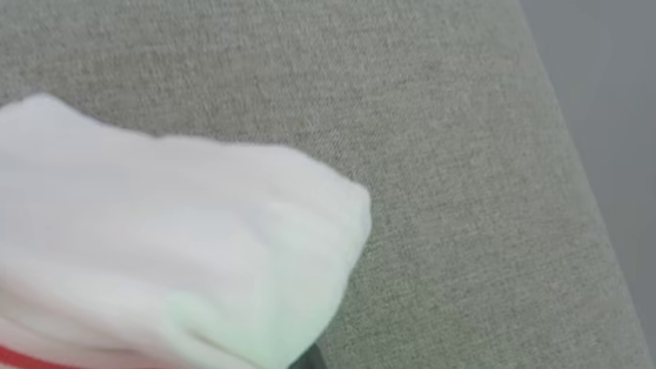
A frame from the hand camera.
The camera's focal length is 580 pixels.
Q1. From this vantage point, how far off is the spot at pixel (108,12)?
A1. Maybe 17.7 cm.

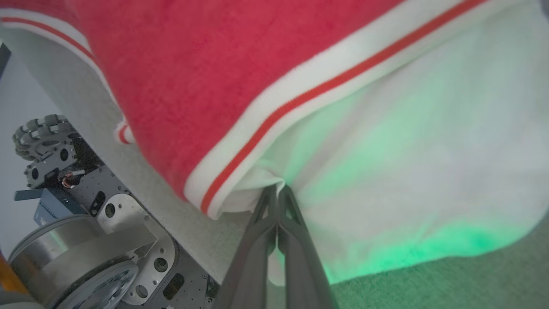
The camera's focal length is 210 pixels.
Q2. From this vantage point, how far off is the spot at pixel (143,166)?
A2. Maybe 13.9 cm.

